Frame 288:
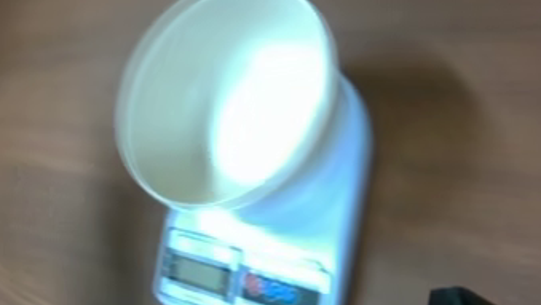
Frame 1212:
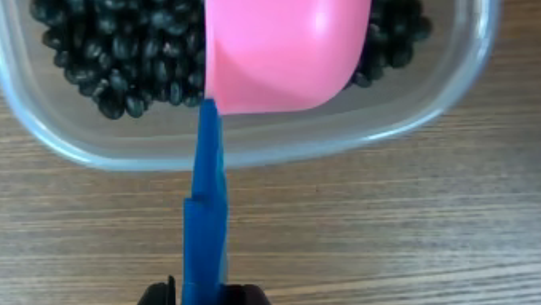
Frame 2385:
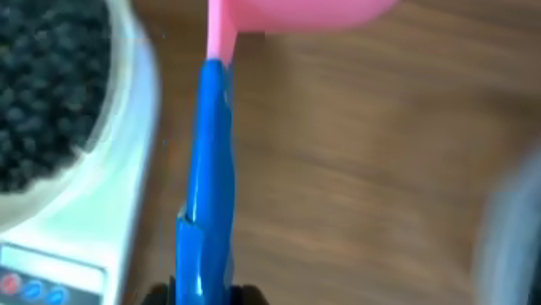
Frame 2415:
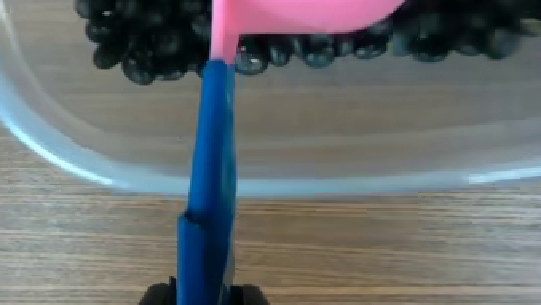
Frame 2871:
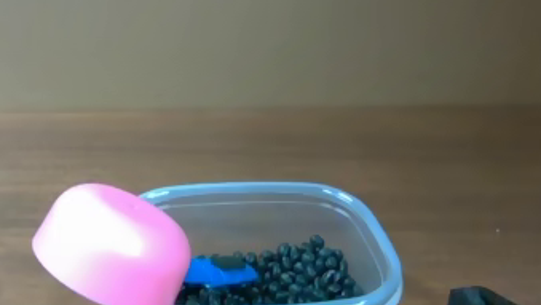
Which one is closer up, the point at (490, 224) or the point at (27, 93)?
point at (490, 224)
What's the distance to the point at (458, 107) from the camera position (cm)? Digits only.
68.3
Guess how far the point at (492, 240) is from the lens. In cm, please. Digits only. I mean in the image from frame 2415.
21.5
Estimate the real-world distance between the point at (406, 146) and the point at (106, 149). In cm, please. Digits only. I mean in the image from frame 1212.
14.9
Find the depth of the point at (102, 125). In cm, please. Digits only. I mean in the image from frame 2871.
57.7
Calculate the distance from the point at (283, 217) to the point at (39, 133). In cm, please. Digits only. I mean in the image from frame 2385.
14.2
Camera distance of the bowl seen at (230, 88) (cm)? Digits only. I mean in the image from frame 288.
41.9
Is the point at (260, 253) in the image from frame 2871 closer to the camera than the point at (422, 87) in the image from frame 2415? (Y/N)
N
